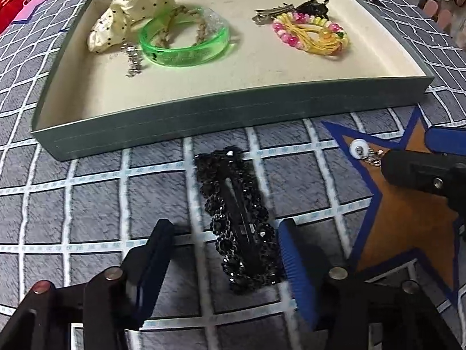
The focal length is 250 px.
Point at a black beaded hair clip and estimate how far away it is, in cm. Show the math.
Pixel: (237, 220)
Opposite edges: (209, 228), (267, 209)
Size in the image = √((267 - 209)² + (228 - 209)²) = 61 px
Physical size ≈ 3.2 cm
Depth = focal length · physical size / size in the image = 250 · 3.2 / 61 = 13.1 cm
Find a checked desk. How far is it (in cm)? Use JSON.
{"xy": [18, 208], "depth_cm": 12.9}
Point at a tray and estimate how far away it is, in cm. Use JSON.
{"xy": [223, 121], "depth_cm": 14.7}
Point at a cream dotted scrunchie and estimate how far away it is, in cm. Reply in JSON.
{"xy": [133, 6], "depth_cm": 16.6}
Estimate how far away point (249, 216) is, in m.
0.127
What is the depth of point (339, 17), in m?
0.237
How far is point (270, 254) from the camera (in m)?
0.117
